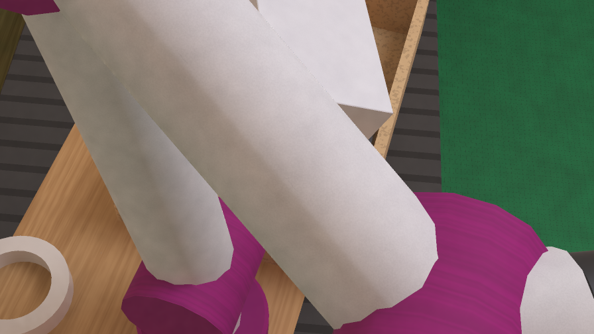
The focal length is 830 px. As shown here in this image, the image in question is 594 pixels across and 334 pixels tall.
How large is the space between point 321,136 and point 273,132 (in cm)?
2.3

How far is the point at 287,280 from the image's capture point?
2.869 ft

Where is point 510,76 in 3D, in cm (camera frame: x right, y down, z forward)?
(52.3, -22.2, 204.8)

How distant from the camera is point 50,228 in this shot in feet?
2.944

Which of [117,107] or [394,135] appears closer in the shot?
[117,107]

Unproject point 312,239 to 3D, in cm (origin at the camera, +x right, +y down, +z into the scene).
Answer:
(0.7, 3.4, 39.0)

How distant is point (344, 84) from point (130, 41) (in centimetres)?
46.7

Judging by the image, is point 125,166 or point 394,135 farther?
point 394,135

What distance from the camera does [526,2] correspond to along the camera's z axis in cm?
219.5

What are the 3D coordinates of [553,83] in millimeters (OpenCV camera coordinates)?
(629, -205, 2042)

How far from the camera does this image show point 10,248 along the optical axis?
2.805 feet

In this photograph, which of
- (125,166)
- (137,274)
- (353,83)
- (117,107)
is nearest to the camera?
(117,107)

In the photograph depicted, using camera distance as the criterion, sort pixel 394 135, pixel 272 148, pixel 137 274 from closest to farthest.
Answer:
pixel 272 148, pixel 137 274, pixel 394 135

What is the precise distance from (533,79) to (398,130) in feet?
3.816

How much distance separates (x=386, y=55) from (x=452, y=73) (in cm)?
103.0

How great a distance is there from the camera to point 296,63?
405mm

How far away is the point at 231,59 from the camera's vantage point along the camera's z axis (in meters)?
0.385

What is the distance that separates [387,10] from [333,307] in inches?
27.82

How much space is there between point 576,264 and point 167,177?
278 millimetres

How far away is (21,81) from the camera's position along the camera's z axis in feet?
3.314

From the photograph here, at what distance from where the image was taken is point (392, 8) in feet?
3.432

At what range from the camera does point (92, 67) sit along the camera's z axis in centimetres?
47.7
